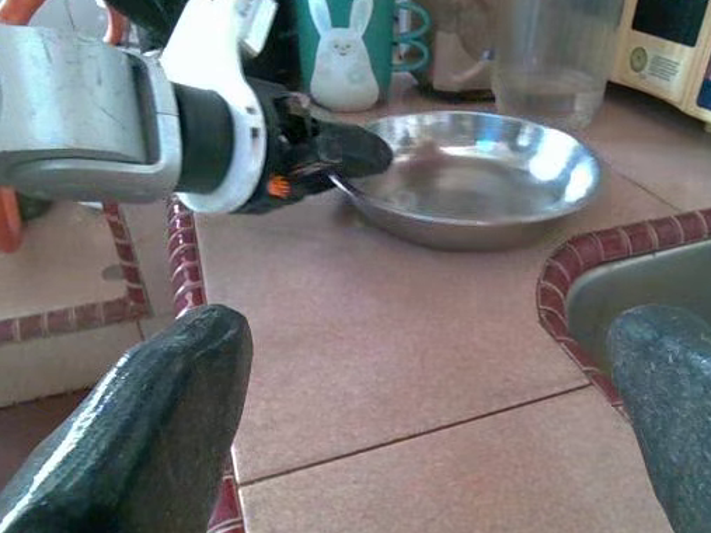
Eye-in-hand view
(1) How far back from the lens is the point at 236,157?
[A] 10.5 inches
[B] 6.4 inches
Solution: [A]
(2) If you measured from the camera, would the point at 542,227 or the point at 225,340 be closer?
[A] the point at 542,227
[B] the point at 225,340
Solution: [B]
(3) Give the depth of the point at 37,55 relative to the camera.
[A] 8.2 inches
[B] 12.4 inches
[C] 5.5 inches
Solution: [A]
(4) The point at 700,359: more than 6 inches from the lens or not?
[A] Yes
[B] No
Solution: [B]
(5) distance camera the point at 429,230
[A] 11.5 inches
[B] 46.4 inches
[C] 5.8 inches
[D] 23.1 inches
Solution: [A]
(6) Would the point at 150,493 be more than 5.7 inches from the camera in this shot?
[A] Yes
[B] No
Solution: [B]
